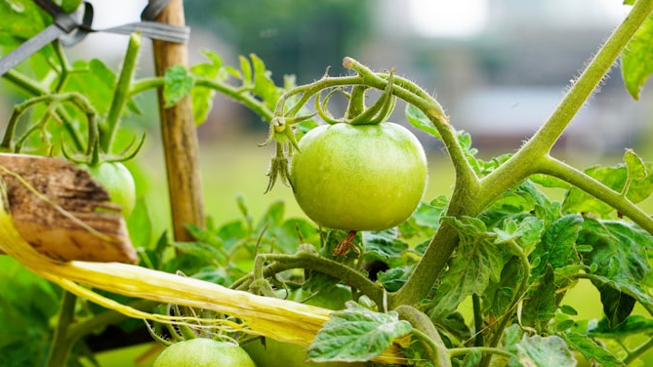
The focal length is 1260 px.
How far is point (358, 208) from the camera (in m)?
0.579
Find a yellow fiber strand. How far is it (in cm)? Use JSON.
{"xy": [93, 272], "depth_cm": 53.5}
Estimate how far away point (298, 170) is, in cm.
59.5
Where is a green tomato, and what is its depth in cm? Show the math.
Location: (358, 176)
Opposite edges: (291, 178), (426, 174)
Size in the image = √((426 − 291)² + (178 − 174)²) = 135 px
True size ≈ 6.2 cm
Depth = focal length × true size / size in the image = 1260 × 6.2 / 135 = 57.9 cm
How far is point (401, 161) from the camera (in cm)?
57.9
